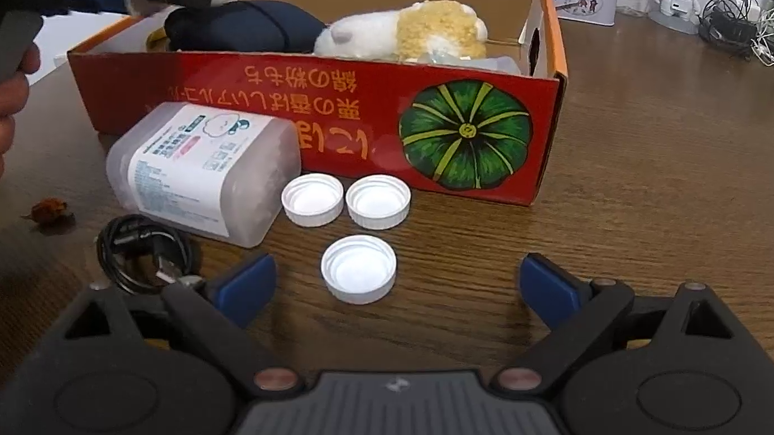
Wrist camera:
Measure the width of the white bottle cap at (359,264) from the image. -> 3.0 cm.
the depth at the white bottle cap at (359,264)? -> 16.3 cm.
